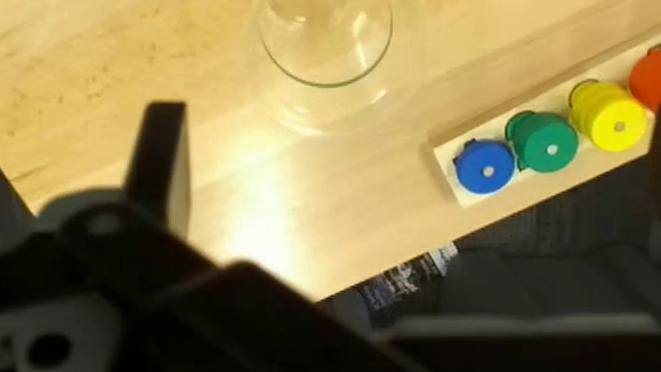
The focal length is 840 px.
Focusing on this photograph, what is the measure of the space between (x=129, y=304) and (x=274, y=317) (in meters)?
0.020

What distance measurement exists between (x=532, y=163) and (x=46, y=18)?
0.312m

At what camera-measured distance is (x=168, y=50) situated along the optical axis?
1.623 ft

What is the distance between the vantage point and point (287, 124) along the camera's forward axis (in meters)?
0.526

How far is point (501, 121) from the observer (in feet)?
1.783

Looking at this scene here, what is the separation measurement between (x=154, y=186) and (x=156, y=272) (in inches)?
1.05

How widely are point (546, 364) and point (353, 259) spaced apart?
48.8cm

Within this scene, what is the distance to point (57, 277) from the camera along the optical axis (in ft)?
0.359

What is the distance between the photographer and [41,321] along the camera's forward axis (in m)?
0.111

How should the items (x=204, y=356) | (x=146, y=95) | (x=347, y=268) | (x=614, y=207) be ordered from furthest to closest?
1. (x=614, y=207)
2. (x=347, y=268)
3. (x=146, y=95)
4. (x=204, y=356)

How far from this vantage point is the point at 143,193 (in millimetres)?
124

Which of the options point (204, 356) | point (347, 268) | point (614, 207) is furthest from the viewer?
point (614, 207)

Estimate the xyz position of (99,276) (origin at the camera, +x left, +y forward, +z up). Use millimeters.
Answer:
(28, 103, -11)

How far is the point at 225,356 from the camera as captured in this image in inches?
3.38

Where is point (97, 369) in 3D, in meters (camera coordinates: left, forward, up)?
(0.032, 0.116, -0.025)

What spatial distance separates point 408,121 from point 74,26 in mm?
214

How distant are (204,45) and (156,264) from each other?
1.336 ft

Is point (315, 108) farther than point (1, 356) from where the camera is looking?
Yes

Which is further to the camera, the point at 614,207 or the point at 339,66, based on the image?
the point at 614,207

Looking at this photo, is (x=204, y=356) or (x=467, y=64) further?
(x=467, y=64)

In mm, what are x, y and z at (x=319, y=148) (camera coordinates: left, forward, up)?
(8, 537, 24)

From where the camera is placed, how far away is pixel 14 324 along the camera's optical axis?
108mm

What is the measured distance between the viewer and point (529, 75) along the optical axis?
0.533 meters
